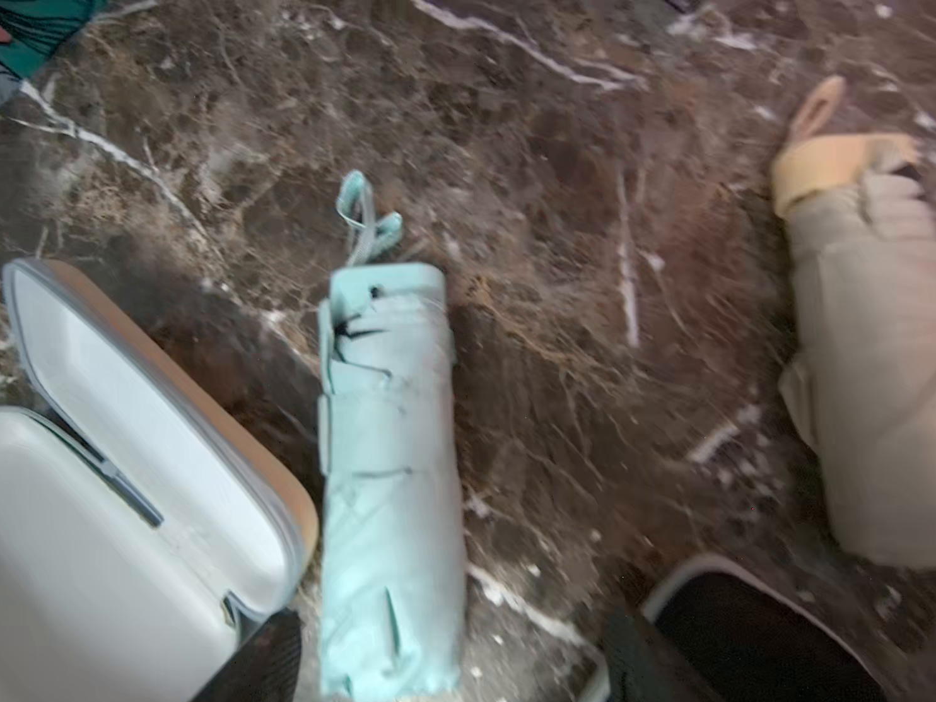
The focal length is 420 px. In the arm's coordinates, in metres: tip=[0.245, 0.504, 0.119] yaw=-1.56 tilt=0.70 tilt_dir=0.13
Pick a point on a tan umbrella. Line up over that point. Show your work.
Tan umbrella: pixel (895, 392)
Where the gripper would land: (467, 573)
Gap right in the picture ≈ 0.156 m
Gap up in the picture ≈ 0.063 m
Picture right, in the arm's axes = (cos(yaw), sin(yaw)) = (cos(-1.56), sin(-1.56)) = (0.011, -1.000)
Picture up, in the arm's axes = (-sin(yaw), cos(yaw)) = (1.000, 0.011)
Move = gap right · picture right + gap up · picture up = 0.156 · (0.011, -1.000) + 0.063 · (1.000, 0.011) = (0.065, -0.155) m
Target = tip + move = (0.245, 0.504) + (0.065, -0.155) = (0.310, 0.349) m
Length of the move = √(0.065² + (-0.155)²) = 0.168 m
Lined up before moving (within 0.02 m)? 0.168 ≥ 0.02, so no
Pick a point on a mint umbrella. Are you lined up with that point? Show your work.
Mint umbrella: pixel (391, 484)
Where the gripper would land: (467, 573)
Gap right in the picture ≈ -0.029 m
Gap up in the picture ≈ 0.031 m
Picture right, in the arm's axes = (cos(yaw), sin(yaw)) = (cos(-1.56), sin(-1.56)) = (0.011, -1.000)
Picture up, in the arm's axes = (-sin(yaw), cos(yaw)) = (1.000, 0.011)
Move = gap right · picture right + gap up · picture up = -0.029 · (0.011, -1.000) + 0.031 · (1.000, 0.011) = (0.031, 0.029) m
Target = tip + move = (0.245, 0.504) + (0.031, 0.029) = (0.276, 0.533) m
Length of the move = √(0.031² + 0.029²) = 0.042 m
Lined up (within 0.02 m)? 0.042 ≥ 0.02, so no
